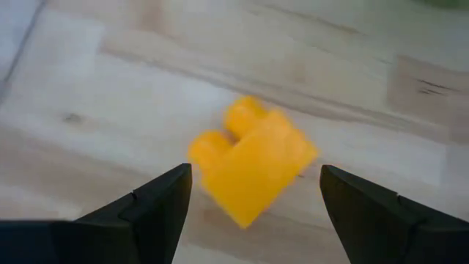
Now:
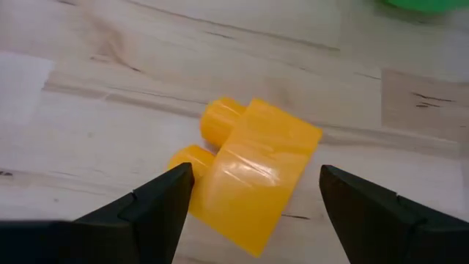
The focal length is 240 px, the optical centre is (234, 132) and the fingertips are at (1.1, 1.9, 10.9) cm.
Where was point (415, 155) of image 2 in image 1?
[408, 136]
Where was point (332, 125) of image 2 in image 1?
[338, 103]
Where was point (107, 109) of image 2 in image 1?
[149, 73]
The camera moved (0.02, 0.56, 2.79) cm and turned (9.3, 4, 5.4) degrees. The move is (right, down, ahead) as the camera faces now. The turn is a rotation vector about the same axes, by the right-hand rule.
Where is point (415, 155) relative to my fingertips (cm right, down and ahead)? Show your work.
Match in image 1: (408, 136)
Lens distortion: small
Without the rotation = (408, 136) rotated by (-9.3, -4, -5.4) degrees = (387, 159)
Parallax in x = 387 − 415 = -28 px
Pixels from centre = 387 − 234 = 153 px
Depth = (focal length × move right − pixels from centre × move ahead) / parallax = (240 × 0.02 − 153 × 2.79) / (-28) = (4.8 − 426.87) / (-28) = -422.07 / (-28) = 15.1 cm
Right of the camera = (x − centre x) × depth / focal length = (415 − 234) × 15.1 / 240 = 11.4 cm
Down from the camera = (y − centre y) × depth / focal length = (155 − 132) × 15.1 / 240 = 1.4 cm
From the fingertips = (right, down, depth) − fingertips = (11.4, 1.4, 15.1) − (1.1, 1.9, 10.9) = (10.3, -0.5, 4.2) cm
Between the fingers? no
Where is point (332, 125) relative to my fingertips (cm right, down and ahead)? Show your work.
Match in image 1: (338, 103)
Lens distortion: small
Without the rotation = (338, 103) rotated by (-9.3, -4, -5.4) degrees = (317, 134)
Parallax in x = 317 − 332 = -15 px
Pixels from centre = 317 − 234 = 83 px
Depth = (focal length × move right − pixels from centre × move ahead) / parallax = (240 × 0.02 − 83 × 2.79) / (-15) = (4.8 − 231.57) / (-15) = -226.77 / (-15) = 15.1 cm
Right of the camera = (x − centre x) × depth / focal length = (332 − 234) × 15.1 / 240 = 6.2 cm
Down from the camera = (y − centre y) × depth / focal length = (125 − 132) × 15.1 / 240 = -0.4 cm
From the fingertips = (right, down, depth) − fingertips = (6.2, -0.4, 15.1) − (1.1, 1.9, 10.9) = (5.1, -2.3, 4.2) cm
Between the fingers? no
